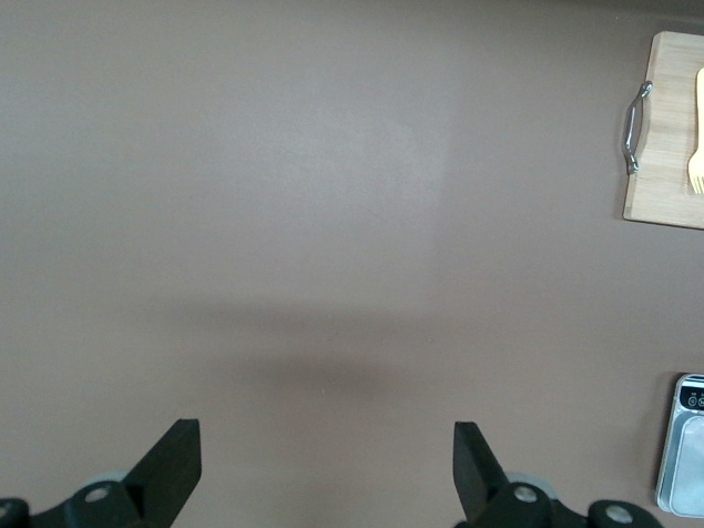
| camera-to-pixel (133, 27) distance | 52.1 centimeters. |
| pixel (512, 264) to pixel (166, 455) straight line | 52.5 centimeters. |
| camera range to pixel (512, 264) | 57.2 centimeters. |
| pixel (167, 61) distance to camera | 52.6 centimeters. |
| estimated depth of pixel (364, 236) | 55.9 centimeters. |
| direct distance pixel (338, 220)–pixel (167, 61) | 28.4 centimeters. |
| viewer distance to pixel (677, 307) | 58.9 centimeters. |
